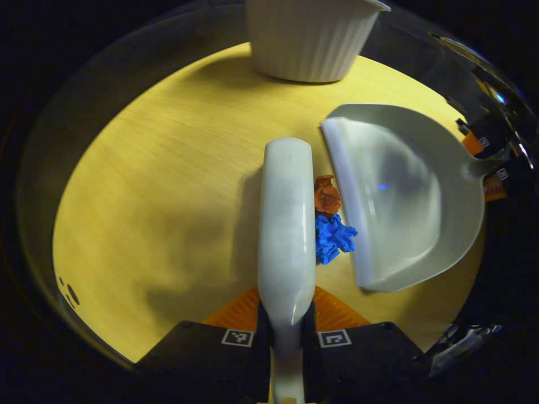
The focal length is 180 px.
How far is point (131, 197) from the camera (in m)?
0.153
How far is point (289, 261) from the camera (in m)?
0.104
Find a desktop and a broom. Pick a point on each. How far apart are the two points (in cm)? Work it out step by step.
Desktop: at (160, 185), depth ≈ 15.9 cm
Broom: at (287, 224), depth ≈ 11.3 cm
Difference in the image plane ≈ 14.0 cm
Depth difference = 15.9 - 11.3 = 4.6 cm
Straight-line distance = √(difference in the image plane² + depth difference²) = √(14.0² + 4.6²) = 14.7 cm
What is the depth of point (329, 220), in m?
0.149
